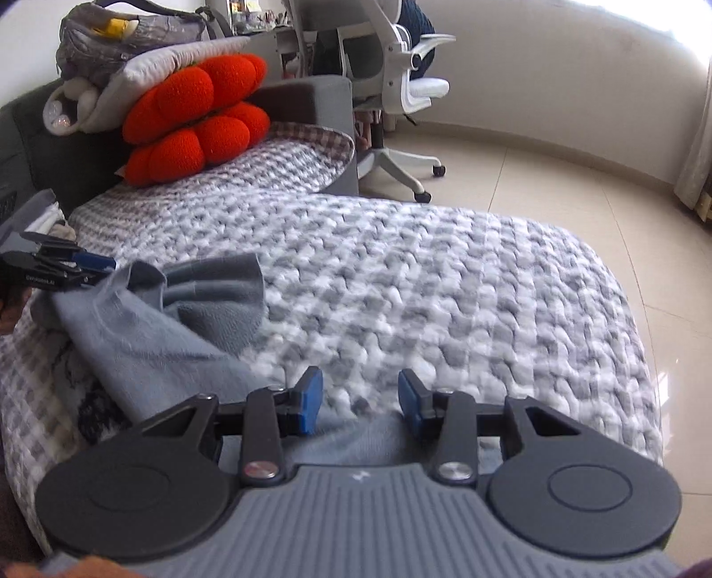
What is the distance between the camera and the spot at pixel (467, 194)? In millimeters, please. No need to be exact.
Roughly 1260 millimeters.
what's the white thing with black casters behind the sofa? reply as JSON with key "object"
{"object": "office chair"}
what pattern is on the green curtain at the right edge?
The curtain isn't green, it's whitish and looks plain.
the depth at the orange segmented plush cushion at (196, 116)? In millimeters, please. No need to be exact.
Roughly 552 millimeters.
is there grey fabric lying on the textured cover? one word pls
Yes
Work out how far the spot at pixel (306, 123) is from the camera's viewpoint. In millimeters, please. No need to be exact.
Roughly 701 millimeters.
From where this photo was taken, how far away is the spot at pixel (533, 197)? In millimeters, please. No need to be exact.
Roughly 1239 millimeters.
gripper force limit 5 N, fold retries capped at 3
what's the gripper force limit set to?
The gripper force limit is 5 N.
